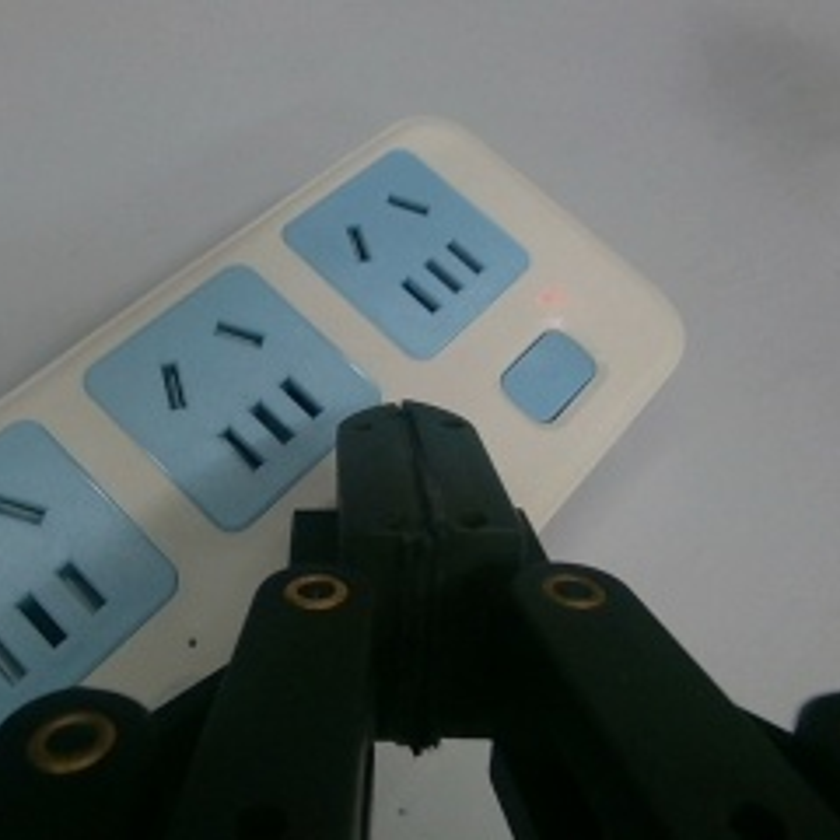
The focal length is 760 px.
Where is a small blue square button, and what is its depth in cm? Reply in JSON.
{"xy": [554, 369], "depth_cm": 12.9}
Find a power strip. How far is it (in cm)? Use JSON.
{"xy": [54, 561], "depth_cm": 10.2}
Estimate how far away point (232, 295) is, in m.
0.123
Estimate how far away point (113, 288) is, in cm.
15.4
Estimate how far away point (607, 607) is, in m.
0.070
